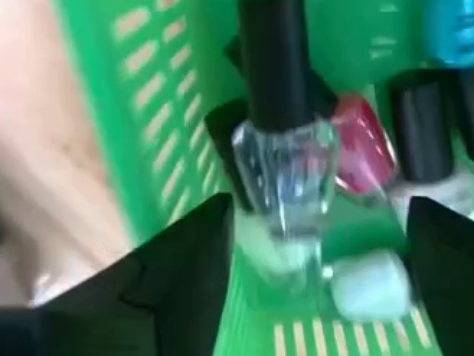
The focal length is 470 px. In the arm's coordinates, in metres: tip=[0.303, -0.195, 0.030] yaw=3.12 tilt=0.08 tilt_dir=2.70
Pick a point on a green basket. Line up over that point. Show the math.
Green basket: at (127, 120)
Going straight down, the gripper lands at: (317, 196)
Error right in the picture: about -0.038 m
Error up in the picture: about 0.030 m
Picture right, in the arm's axes = (cos(yaw), sin(yaw)) = (cos(3.12), sin(3.12)) = (-1.000, 0.022)
Picture up, in the arm's axes = (-sin(yaw), cos(yaw)) = (-0.022, -1.000)
Move = error right * picture right + error up * picture up = -0.038 * (-1.000, 0.022) + 0.030 * (-0.022, -1.000) = (0.037, -0.031) m
New position = tip + move = (0.303, -0.195) + (0.037, -0.031) = (0.340, -0.226) m
Distance to move = sqrt(0.037^2 + (-0.031)^2) = 0.048 m
Lined up to begin with (within 0.02 m)? 0.048 >= 0.02, so no
